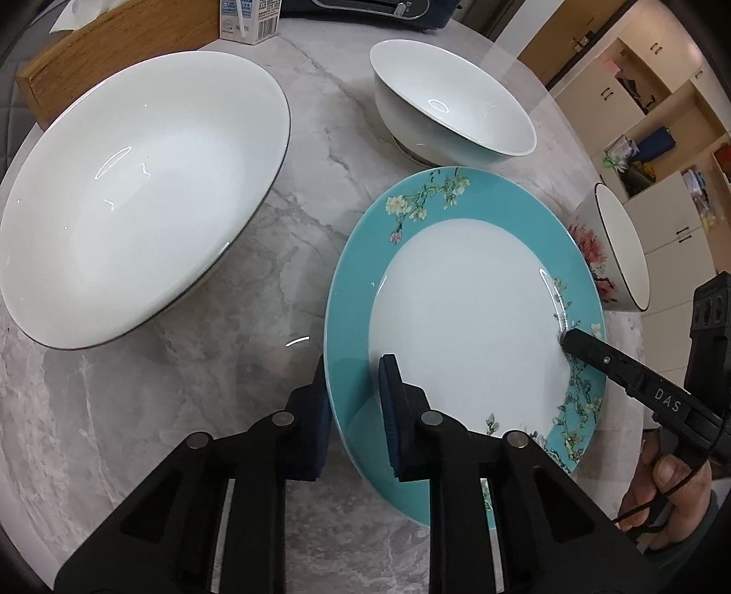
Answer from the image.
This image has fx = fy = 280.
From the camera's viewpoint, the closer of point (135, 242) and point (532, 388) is point (135, 242).
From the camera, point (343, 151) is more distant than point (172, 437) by 6.6 cm.
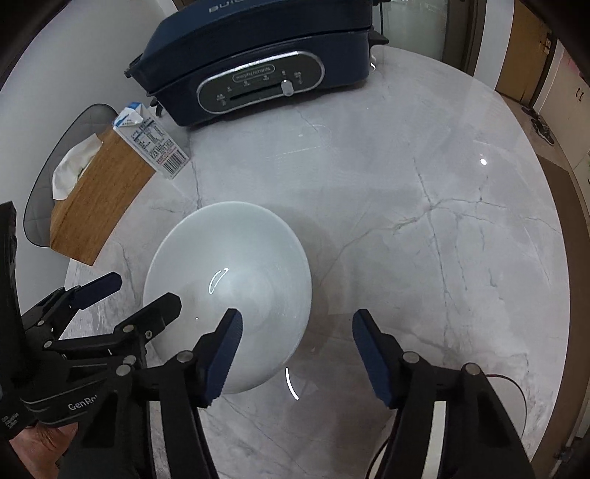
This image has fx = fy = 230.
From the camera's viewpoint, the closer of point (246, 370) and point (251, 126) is point (246, 370).
